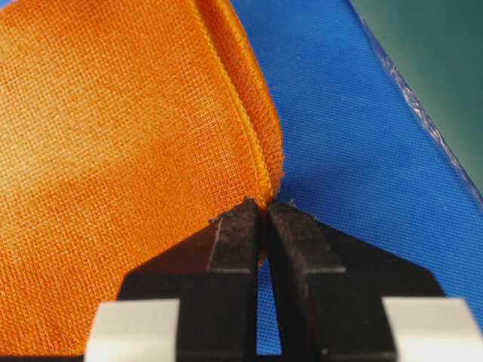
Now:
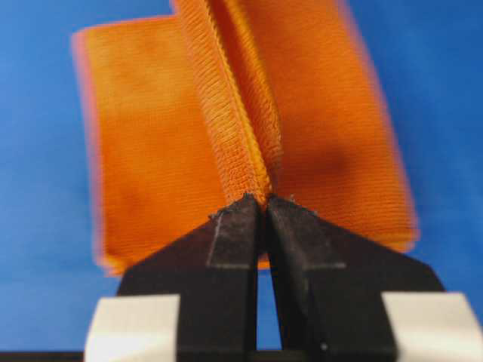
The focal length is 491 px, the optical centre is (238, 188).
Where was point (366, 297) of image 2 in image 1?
on the gripper
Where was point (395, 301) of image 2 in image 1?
on the gripper
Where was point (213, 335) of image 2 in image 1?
on the gripper
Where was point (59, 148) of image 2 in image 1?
out of view
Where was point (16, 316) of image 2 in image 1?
out of view
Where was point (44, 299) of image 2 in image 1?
out of view
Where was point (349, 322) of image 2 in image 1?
on the gripper
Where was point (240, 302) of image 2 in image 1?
on the gripper
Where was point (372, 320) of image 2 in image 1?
on the gripper
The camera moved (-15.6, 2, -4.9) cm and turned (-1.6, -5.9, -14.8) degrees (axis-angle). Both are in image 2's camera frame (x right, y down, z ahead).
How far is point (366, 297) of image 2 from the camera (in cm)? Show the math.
Match in image 1: it moves with the camera, so can't triangulate
Depth ≈ 7.8 cm
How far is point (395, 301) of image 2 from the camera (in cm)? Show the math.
Match in image 1: it moves with the camera, so can't triangulate
Depth ≈ 7.8 cm
